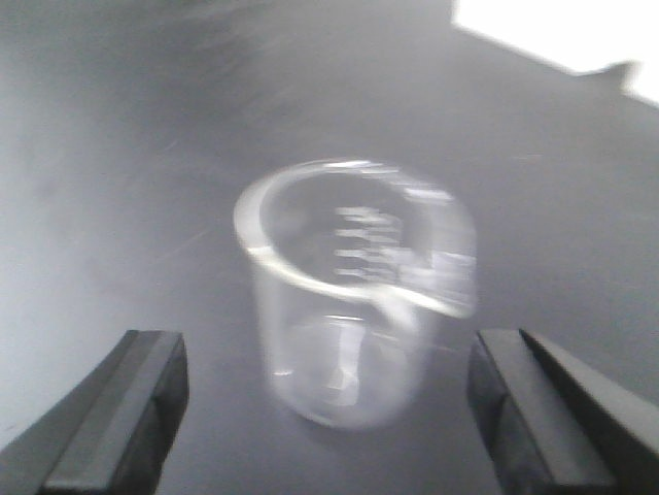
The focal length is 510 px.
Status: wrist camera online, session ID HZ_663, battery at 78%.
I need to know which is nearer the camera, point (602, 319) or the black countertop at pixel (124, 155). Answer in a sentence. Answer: In the comparison between point (602, 319) and the black countertop at pixel (124, 155), the closer to the camera is point (602, 319).
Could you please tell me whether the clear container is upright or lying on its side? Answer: The clear container is standing upright.
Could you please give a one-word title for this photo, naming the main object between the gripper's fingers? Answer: Cup
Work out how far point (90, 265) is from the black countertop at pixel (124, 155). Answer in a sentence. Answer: A string stretched from point (90, 265) to the black countertop at pixel (124, 155) would measure 3.4 inches.
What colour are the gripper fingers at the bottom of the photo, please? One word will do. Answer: Black
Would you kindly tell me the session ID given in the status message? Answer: The session ID is HZ_663.
